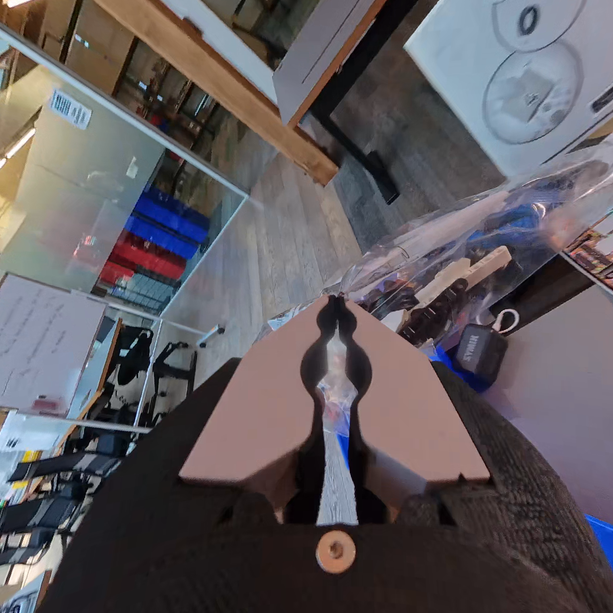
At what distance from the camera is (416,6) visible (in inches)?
99.22

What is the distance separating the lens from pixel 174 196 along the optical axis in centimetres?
501.2

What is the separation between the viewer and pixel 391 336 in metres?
0.104

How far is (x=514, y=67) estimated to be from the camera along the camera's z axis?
1.031 ft

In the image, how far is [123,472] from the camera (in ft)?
0.220

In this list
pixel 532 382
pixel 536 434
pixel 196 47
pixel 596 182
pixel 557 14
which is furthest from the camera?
pixel 196 47

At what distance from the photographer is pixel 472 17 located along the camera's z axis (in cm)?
30.7

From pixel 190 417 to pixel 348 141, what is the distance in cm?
204.1

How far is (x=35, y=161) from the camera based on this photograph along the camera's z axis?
3.616m

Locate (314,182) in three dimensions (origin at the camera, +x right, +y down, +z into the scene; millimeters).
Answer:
(98, -993, 2772)

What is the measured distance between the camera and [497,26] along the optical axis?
0.997ft

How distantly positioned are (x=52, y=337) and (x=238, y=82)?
208.2 cm

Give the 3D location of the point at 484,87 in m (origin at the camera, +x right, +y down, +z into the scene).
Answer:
(0.185, -0.220, 0.332)

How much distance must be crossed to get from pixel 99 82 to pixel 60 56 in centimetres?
39.5

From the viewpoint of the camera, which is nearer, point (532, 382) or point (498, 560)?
point (498, 560)

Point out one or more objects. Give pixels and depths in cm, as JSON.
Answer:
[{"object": "instruction booklet", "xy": [559, 48], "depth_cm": 29.7}, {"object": "black power bank", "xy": [481, 351], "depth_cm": 42.5}]

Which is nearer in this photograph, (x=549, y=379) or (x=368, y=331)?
(x=368, y=331)

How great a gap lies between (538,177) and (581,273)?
0.368 m
